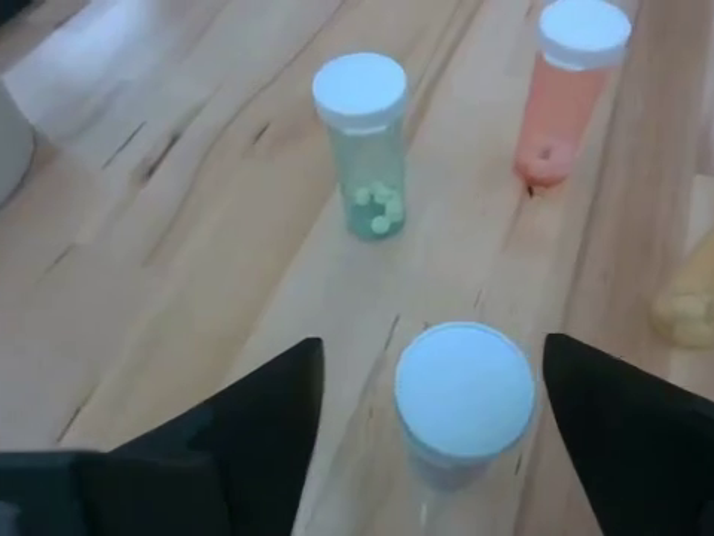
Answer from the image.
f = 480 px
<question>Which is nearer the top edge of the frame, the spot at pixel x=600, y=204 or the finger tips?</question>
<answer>The spot at pixel x=600, y=204 is closer to the top edge than the finger tips.</answer>
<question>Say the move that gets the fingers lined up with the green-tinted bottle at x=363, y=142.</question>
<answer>Go 1.7 centimetres to the left and 4.4 centimetres up.</answer>
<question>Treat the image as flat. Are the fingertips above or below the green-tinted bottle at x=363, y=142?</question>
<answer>The fingertips appear below the green-tinted bottle at x=363, y=142 in the image.</answer>
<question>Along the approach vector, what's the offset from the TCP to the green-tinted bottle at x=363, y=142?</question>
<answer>4.4 centimetres along the approach axis.</answer>
